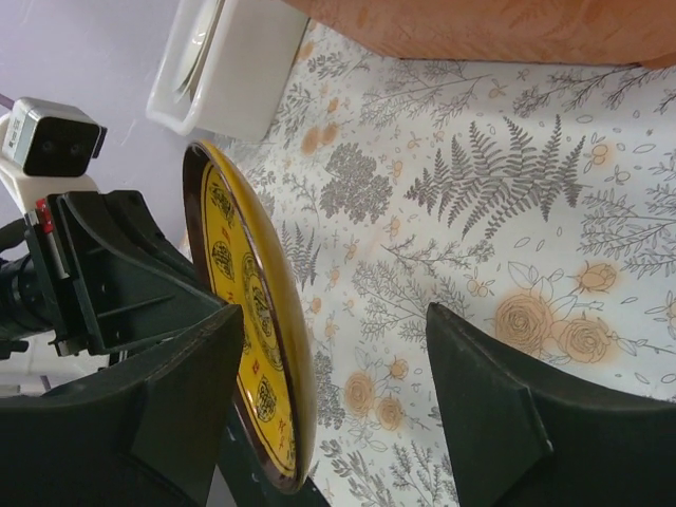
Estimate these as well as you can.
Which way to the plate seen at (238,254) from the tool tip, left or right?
left
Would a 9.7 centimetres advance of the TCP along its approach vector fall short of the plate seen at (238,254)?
no
